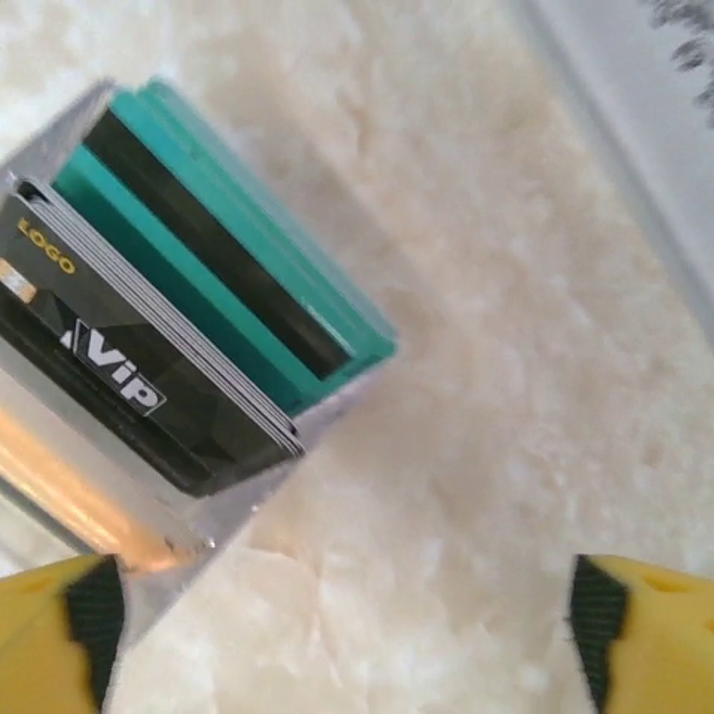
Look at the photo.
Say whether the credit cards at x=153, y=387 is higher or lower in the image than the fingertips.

Higher.

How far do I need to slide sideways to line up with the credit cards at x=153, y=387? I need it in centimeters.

Left 5cm.

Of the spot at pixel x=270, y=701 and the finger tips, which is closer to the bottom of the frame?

The spot at pixel x=270, y=701.

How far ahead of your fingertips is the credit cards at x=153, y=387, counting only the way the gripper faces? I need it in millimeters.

59mm.

